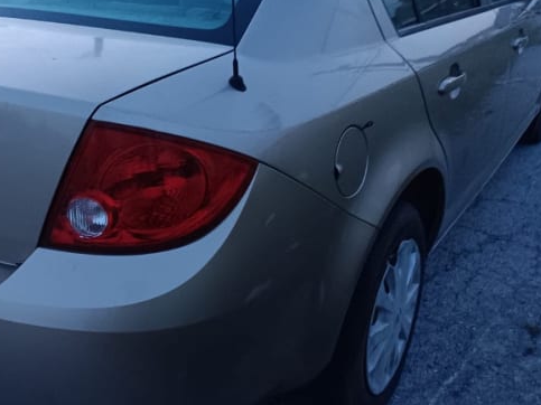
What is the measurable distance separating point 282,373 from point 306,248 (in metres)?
0.34

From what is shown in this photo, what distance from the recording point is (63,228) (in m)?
1.68

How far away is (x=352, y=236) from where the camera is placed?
2058mm

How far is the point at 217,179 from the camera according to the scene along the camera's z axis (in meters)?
1.68

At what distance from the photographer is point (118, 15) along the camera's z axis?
2200 mm

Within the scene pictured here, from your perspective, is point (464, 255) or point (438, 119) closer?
point (438, 119)

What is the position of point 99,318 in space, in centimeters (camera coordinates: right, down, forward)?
(-36, 24, 160)

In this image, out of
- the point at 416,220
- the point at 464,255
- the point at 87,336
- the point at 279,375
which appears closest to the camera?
the point at 87,336

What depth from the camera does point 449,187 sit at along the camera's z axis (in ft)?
9.47

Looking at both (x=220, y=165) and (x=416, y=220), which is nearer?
(x=220, y=165)

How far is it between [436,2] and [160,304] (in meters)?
1.75

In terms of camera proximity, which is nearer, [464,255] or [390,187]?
[390,187]

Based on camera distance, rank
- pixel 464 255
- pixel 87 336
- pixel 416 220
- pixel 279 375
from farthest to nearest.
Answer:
pixel 464 255
pixel 416 220
pixel 279 375
pixel 87 336

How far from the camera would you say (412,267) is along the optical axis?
266 cm

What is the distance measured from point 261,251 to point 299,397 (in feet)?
2.93

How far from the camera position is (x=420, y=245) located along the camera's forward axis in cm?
267

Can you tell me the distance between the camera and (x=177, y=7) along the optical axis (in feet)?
7.30

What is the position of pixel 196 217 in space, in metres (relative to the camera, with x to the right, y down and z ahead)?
(-0.16, 0.03, 1.67)

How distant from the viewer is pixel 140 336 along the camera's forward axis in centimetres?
162

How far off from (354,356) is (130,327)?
2.87 ft

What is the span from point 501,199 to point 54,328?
3.21m

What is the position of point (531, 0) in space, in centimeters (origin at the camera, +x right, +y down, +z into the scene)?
(128, -100, 392)

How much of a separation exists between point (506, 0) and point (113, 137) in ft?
8.31
